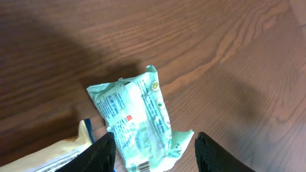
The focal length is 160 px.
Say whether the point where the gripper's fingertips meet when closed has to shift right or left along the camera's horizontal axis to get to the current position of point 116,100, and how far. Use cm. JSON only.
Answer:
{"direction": "left", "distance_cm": 3.5}

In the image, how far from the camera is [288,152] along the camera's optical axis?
1.175 feet

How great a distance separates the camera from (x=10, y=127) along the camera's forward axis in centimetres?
12.9

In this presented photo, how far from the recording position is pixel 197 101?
239mm

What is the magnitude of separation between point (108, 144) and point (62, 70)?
4.22 inches

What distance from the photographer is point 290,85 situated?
422mm

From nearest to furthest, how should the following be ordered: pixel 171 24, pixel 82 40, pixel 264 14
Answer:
pixel 82 40
pixel 171 24
pixel 264 14

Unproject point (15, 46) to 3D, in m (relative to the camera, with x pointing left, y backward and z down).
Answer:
(0.126, -0.139, -0.036)

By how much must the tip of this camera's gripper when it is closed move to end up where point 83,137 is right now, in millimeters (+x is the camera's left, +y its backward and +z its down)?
(58, -33, 9)

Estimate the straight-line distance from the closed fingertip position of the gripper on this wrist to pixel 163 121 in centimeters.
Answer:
5.8

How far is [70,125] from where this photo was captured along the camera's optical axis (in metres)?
0.150

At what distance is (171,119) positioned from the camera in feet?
0.688

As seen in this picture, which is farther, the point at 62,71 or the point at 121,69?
the point at 121,69

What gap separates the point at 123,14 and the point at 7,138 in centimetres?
17.4

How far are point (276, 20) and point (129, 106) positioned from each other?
52.8cm

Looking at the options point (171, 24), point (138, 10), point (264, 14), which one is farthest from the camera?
point (264, 14)

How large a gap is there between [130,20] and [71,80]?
10.6 cm

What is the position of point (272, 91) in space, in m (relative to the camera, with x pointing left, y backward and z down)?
(-0.283, -0.366, 0.013)

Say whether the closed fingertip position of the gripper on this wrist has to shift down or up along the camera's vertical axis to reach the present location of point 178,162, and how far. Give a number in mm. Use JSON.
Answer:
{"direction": "down", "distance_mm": 68}

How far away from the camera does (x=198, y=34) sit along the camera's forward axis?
0.264 metres

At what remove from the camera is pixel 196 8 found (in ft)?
0.898

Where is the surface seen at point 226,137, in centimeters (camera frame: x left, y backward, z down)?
(-12.1, -25.9, 8.7)

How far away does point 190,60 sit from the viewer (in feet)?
0.807

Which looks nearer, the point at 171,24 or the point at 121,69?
the point at 121,69

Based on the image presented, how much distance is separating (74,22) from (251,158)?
0.355 m

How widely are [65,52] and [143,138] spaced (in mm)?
118

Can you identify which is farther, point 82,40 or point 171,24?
point 171,24
